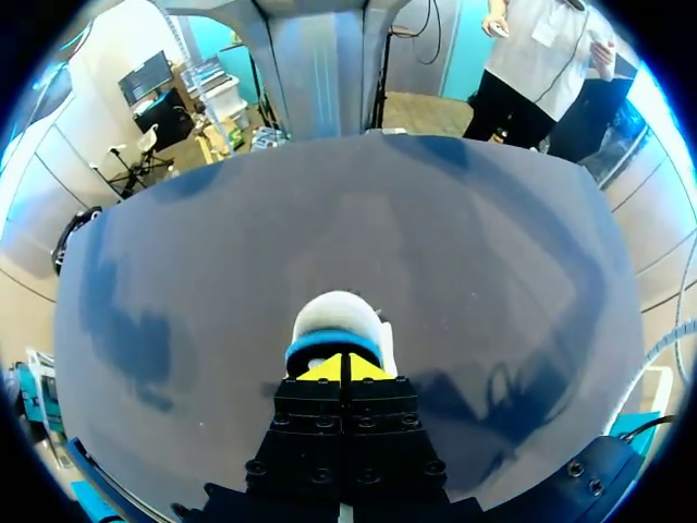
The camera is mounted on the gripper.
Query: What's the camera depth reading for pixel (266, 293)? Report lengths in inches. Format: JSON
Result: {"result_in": 9.6}
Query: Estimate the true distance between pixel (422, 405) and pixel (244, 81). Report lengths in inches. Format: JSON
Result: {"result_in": 92.5}
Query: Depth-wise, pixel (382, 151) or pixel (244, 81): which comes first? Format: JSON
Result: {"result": "pixel (382, 151)"}
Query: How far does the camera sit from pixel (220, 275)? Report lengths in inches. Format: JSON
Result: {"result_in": 9.9}
